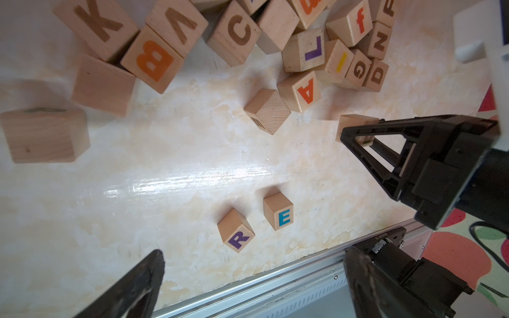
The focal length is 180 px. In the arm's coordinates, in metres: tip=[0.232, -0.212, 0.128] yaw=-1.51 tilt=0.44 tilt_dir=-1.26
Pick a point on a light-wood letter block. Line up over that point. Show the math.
Light-wood letter block: pixel (236, 231)
Where the gripper would land: (207, 169)
Gap right in the picture ≈ 0.020 m
Gap up in the picture ≈ -0.063 m
Picture right, in the arm's axes = (cos(yaw), sin(yaw)) = (cos(-1.51), sin(-1.51)) = (0.061, -0.998)
Picture up, in the arm's axes = (-sin(yaw), cos(yaw)) = (0.998, 0.061)
Move = gap right * picture right + gap up * picture up = 0.020 * (0.061, -0.998) + (-0.063) * (0.998, 0.061) = (-0.062, -0.024) m
New position = tip + move = (0.232, -0.212) + (-0.062, -0.024) = (0.170, -0.236) m
Distance to move = sqrt((-0.062)^2 + (-0.024)^2) = 0.066 m
Lined up already (within 0.02 m)? 0.066 >= 0.02, so no
